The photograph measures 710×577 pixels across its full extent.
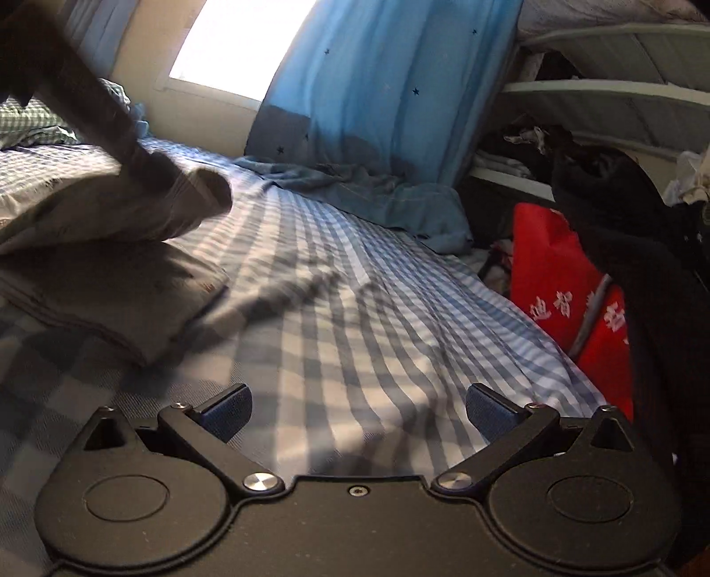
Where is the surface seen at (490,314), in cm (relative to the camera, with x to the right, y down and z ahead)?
(24.7, 1.7, 59.6)

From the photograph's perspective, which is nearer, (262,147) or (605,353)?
(605,353)

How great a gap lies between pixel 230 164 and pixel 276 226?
74.0 cm

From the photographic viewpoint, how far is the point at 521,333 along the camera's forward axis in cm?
50.1

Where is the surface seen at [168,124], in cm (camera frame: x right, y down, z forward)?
(-82.4, -78.1, 109.4)

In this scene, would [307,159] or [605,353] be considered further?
[307,159]

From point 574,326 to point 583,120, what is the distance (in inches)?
46.75

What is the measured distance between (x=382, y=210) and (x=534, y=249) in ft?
2.17

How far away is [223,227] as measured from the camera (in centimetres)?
43.5

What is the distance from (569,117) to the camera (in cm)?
111.1

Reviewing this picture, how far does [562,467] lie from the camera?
5.4 centimetres

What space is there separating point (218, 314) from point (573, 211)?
52.1cm

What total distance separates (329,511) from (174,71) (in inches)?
64.20

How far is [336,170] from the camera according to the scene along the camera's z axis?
1.24 meters

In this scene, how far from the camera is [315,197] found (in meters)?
1.04

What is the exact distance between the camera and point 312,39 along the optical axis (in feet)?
3.52

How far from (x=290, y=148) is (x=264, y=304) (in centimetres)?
126.7

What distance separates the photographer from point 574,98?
2.970 feet

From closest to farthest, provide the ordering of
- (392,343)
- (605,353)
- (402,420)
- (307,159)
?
1. (402,420)
2. (392,343)
3. (605,353)
4. (307,159)

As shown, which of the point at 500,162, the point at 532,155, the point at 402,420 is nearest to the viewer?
the point at 402,420

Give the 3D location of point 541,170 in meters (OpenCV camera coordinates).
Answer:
(0.667, -0.500, 1.016)

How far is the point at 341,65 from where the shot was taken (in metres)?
1.14

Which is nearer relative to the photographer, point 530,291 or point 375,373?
point 375,373
